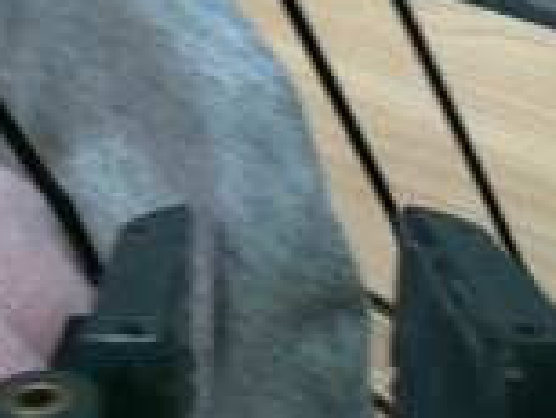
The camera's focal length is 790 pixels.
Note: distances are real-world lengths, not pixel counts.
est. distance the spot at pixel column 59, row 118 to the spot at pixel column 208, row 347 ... 2 in
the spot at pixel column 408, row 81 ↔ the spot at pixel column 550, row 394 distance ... 12 in
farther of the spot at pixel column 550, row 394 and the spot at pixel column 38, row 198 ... the spot at pixel column 38, row 198
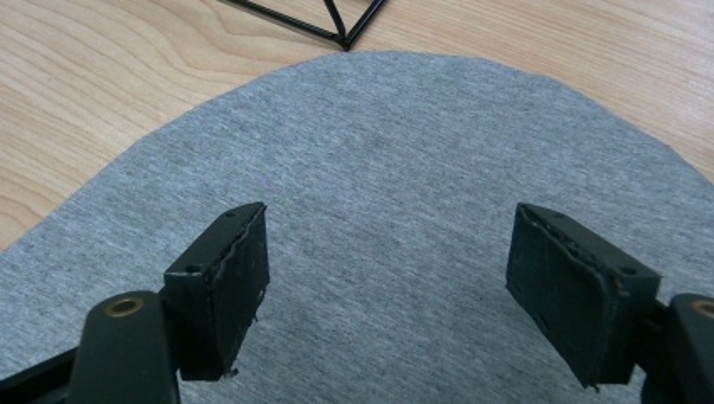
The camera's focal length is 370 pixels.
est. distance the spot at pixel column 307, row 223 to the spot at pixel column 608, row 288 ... 3 in
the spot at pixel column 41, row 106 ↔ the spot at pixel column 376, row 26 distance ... 6 in
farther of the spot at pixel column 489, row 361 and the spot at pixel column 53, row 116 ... the spot at pixel column 53, row 116
